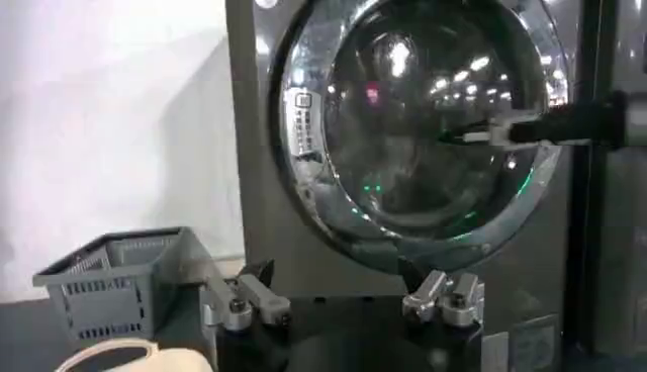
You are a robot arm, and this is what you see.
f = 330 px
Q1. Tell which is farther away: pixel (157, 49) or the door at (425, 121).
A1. pixel (157, 49)

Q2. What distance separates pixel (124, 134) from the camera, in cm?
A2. ~101.4 centimeters

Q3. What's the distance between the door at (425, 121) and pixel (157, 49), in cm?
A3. ~84.2 centimeters

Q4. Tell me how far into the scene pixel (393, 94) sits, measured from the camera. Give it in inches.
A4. ~22.4 inches

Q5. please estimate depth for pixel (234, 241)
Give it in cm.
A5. ~115.5 centimeters

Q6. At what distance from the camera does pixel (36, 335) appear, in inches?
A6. ~32.6 inches

